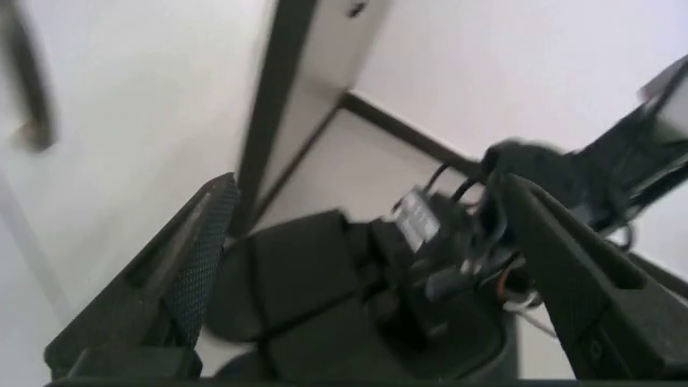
Query: If you measured from the camera, would pixel 77,251 or pixel 39,72 be closer? Reply in plain English.
Result: Looking at pixel 77,251 and pixel 39,72, what sits nearer the lens is pixel 39,72.
Query: Give me the direct distance from pixel 114,84 to pixel 77,251. Reply in plain English.
Result: Between pixel 114,84 and pixel 77,251, the distance is 124 mm.
Query: Which of pixel 147,159 and pixel 38,310 is at the greater distance from the camera? Reply in plain English.
Result: Between pixel 38,310 and pixel 147,159, the one that lies farther from the camera is pixel 147,159.
Query: Need the closer of pixel 182,88 and pixel 114,84 to the camera. Reply in plain English.
Result: In the comparison between pixel 182,88 and pixel 114,84, the closer to the camera is pixel 114,84.
Query: pixel 100,154 further than 600 mm from cam
Result: no
Query: What is the true 3D distance from pixel 100,154 to pixel 182,88? Reply in plain English.
Result: The vector from pixel 100,154 to pixel 182,88 has a length of 92 mm.
